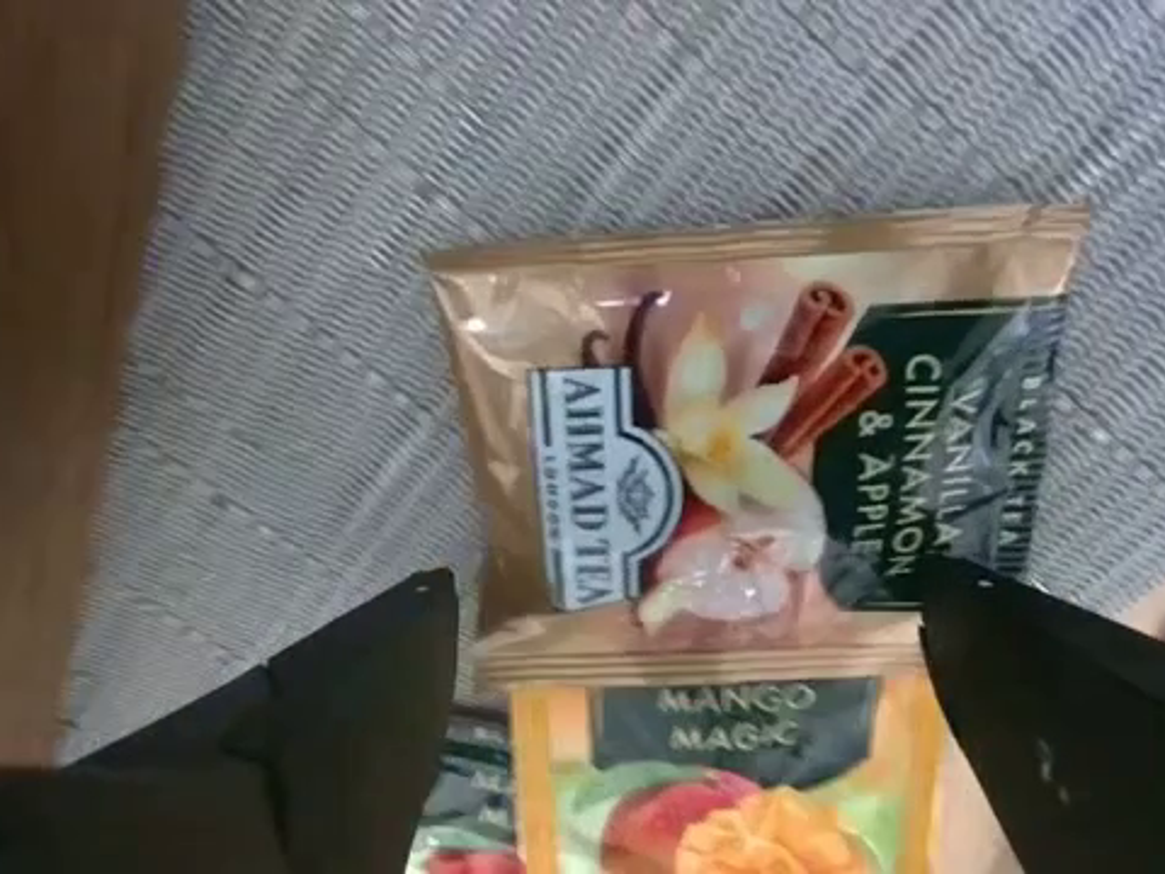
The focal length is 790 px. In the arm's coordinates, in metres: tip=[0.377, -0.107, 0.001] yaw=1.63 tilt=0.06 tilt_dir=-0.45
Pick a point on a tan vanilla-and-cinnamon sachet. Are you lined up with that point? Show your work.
Tan vanilla-and-cinnamon sachet: pixel (763, 416)
Going straight down, the gripper lands at: (683, 582)
Offset right in the image ≈ 0.008 m
Offset up in the image ≈ 0.029 m
Image right, in the arm's axes = (cos(yaw), sin(yaw)) = (cos(1.63), sin(1.63)) = (-0.059, 0.998)
Image up, in the arm's axes = (-sin(yaw), cos(yaw)) = (-0.998, -0.059)
Move = offset right × image right + offset up × image up = 0.008 × (-0.059, 0.998) + 0.029 × (-0.998, -0.059) = (-0.029, 0.006) m
Goal = tip + move = (0.377, -0.107) + (-0.029, 0.006) = (0.348, -0.101) m
Distance to move = √((-0.029)² + 0.006²) = 0.030 m
Lined up (within 0.02 m)? 0.030 ≥ 0.02, so no
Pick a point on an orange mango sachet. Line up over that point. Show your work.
Orange mango sachet: pixel (707, 775)
Going straight down, the gripper lands at: (683, 582)
Offset right in the image ≈ 0.004 m
Offset up in the image ≈ -0.024 m
Image right, in the arm's axes = (cos(yaw), sin(yaw)) = (cos(1.63), sin(1.63)) = (-0.059, 0.998)
Image up, in the arm's axes = (-sin(yaw), cos(yaw)) = (-0.998, -0.059)
Move = offset right × image right + offset up × image up = 0.004 × (-0.059, 0.998) + (-0.024) × (-0.998, -0.059) = (0.024, 0.005) m
Goal = tip + move = (0.377, -0.107) + (0.024, 0.005) = (0.401, -0.102) m
Distance to move = √(0.024² + 0.005²) = 0.025 m
Already lined up (within 0.02 m)? 0.025 ≥ 0.02, so no
